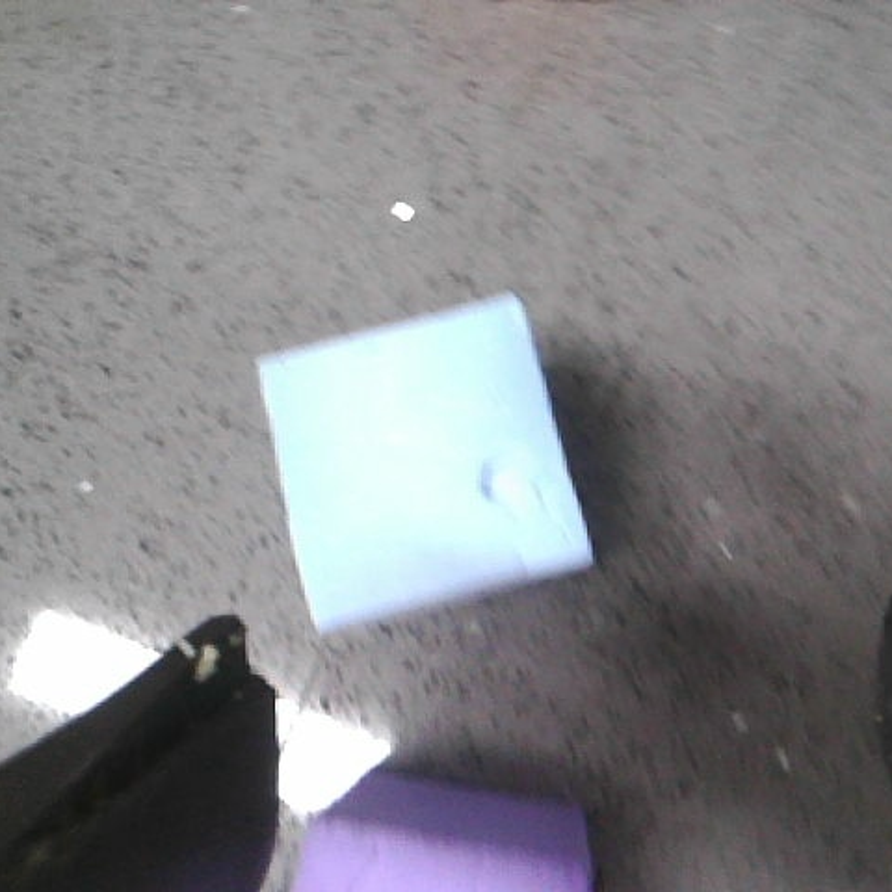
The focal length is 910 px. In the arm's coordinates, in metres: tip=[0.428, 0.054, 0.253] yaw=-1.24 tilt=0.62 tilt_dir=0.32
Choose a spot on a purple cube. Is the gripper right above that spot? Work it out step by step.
Purple cube: pixel (406, 835)
Where the gripper would land: (570, 673)
Offset right in the picture: about -0.033 m
Offset up in the picture: about -0.030 m
Picture right, in the arm's axes = (cos(yaw), sin(yaw)) = (cos(-1.24), sin(-1.24)) = (0.325, -0.946)
Picture up, in the arm's axes = (-sin(yaw), cos(yaw)) = (0.946, 0.325)
Move = offset right * picture right + offset up * picture up = -0.033 * (0.325, -0.946) + (-0.030) * (0.946, 0.325) = (-0.039, 0.021) m
New position = tip + move = (0.428, 0.054) + (-0.039, 0.021) = (0.389, 0.075) m
Distance to move = sqrt((-0.039)^2 + 0.021^2) = 0.044 m
Lined up (within 0.02 m)? 0.044 >= 0.02, so no
